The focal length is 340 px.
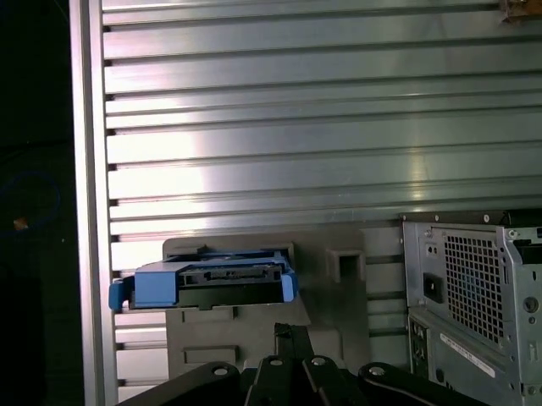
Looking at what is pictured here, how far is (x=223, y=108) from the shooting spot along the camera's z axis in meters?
0.38

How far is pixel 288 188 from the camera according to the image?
1.220 ft

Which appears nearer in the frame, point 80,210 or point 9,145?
point 80,210

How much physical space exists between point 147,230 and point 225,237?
0.290 feet

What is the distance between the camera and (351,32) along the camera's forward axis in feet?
1.23

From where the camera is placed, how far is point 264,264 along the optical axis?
0.24 m

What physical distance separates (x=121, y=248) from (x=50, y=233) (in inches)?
40.96

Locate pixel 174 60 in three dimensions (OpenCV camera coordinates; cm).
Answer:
(-11.0, -16.6, 37.7)

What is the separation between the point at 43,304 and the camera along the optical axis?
1186mm

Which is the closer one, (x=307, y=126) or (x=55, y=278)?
(x=307, y=126)

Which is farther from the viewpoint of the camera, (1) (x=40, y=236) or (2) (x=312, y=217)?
(1) (x=40, y=236)

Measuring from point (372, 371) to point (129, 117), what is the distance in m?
0.37

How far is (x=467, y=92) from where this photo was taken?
0.37m

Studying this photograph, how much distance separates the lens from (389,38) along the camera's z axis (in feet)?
1.23

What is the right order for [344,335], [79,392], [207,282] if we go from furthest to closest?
[79,392]
[344,335]
[207,282]

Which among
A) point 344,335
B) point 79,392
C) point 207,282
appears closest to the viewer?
point 207,282

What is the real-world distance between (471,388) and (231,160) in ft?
0.97

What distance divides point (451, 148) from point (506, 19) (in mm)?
157

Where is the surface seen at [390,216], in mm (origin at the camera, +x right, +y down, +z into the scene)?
(132, 10, 370)

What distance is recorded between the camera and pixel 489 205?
1.215ft

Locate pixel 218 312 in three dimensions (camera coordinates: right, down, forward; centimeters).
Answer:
(-5.6, 11.1, 35.1)

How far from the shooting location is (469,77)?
1.230ft

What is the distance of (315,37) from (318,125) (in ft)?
0.33
